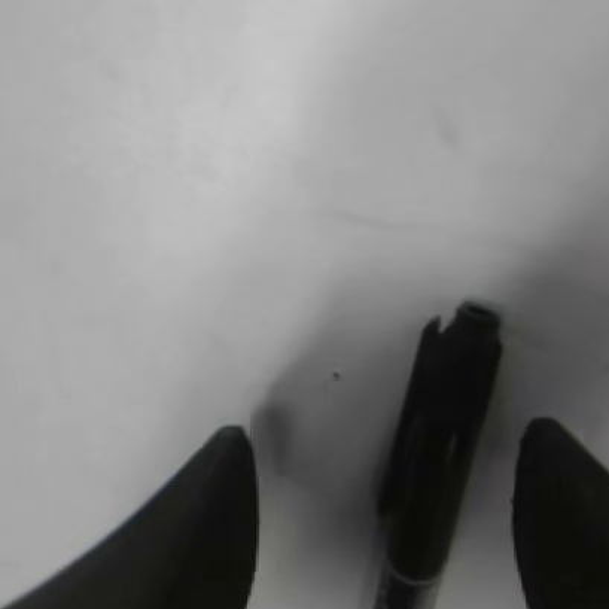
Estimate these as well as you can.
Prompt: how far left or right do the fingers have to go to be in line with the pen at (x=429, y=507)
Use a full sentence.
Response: To be in line with the pen at (x=429, y=507), the fingertips should slide 0.7 cm right.

